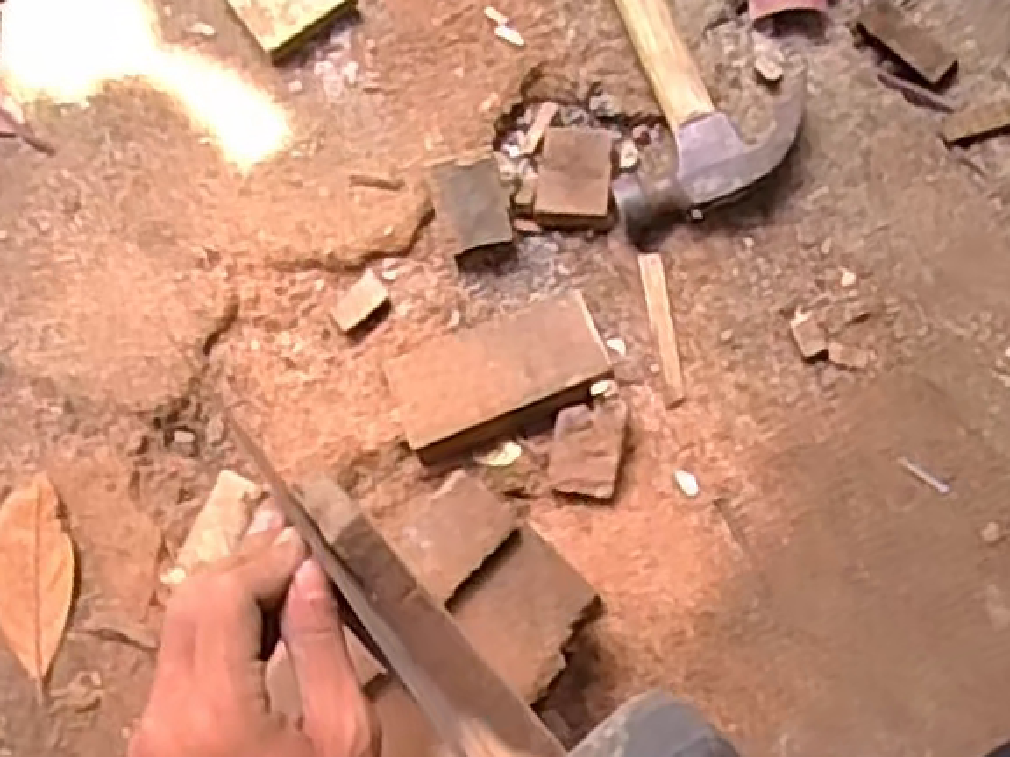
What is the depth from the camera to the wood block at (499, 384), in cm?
65.7
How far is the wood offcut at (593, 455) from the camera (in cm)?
65.0
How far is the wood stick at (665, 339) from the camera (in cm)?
67.7
